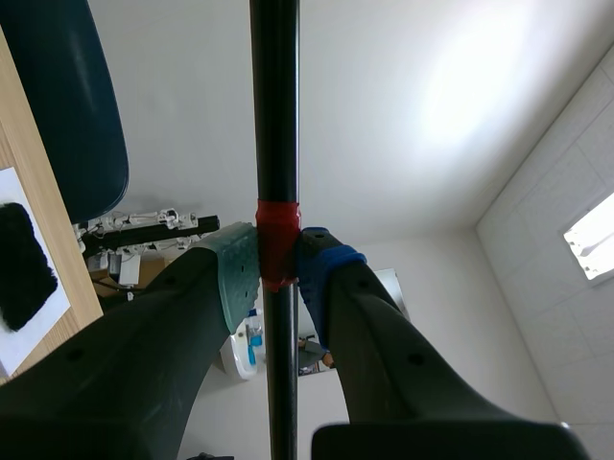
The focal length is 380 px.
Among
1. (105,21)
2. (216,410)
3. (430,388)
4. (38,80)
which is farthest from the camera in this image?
(216,410)

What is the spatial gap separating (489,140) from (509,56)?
0.54 meters

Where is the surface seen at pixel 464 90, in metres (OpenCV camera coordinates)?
(0.658, -0.597, 1.618)

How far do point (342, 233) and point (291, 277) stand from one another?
96.71 inches

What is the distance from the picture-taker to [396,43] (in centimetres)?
135.3

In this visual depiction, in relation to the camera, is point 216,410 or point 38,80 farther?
point 216,410

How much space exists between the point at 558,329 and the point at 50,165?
8.248 ft

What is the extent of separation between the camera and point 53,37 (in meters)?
0.55

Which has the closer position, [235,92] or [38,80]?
[38,80]

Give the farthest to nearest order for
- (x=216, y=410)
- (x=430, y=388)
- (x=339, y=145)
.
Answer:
(x=216, y=410) → (x=339, y=145) → (x=430, y=388)

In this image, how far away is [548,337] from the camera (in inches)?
88.59

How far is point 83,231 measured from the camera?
5.979 ft

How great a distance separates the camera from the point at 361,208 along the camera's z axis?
7.636 feet

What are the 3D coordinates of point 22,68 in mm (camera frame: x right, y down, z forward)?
(-421, -231, 536)

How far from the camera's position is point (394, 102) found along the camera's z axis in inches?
63.14

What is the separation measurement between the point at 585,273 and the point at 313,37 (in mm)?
1753

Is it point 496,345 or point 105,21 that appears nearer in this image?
point 105,21

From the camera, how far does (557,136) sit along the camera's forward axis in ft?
6.28

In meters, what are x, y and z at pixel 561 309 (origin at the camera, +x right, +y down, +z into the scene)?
(1.406, 0.460, 2.098)

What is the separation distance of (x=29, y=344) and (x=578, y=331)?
7.932 feet

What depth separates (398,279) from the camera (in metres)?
2.71

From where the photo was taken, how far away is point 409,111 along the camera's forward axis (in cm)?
166.6

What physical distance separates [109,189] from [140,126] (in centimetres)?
93.6
